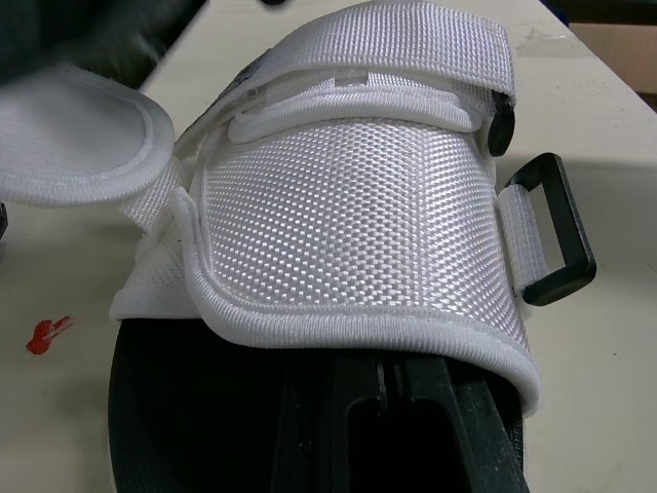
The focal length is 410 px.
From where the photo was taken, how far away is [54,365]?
0.109 metres

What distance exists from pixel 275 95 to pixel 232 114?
0.015 meters

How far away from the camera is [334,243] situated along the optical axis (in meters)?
0.073

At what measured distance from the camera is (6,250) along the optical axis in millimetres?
141

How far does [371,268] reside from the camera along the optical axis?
0.069 metres

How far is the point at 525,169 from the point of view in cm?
10.0

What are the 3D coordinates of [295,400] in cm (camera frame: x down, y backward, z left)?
(2.4, -6.3, 0.6)

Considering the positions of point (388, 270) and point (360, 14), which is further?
point (360, 14)

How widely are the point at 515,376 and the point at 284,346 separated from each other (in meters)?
0.042

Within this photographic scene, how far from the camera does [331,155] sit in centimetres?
8.6

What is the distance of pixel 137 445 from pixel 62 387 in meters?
0.034

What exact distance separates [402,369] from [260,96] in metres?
0.080

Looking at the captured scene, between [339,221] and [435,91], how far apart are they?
4.3 centimetres

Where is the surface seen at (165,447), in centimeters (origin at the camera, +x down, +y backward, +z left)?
(4.4, -8.7, 3.7)

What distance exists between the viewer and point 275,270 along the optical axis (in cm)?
7.3

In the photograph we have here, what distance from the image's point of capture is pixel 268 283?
72 millimetres

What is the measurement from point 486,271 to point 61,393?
109 mm

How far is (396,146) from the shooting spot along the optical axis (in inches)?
3.40

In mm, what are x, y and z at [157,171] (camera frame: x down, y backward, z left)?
(-20, -105, 46)

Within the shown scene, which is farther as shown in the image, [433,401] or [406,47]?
[406,47]
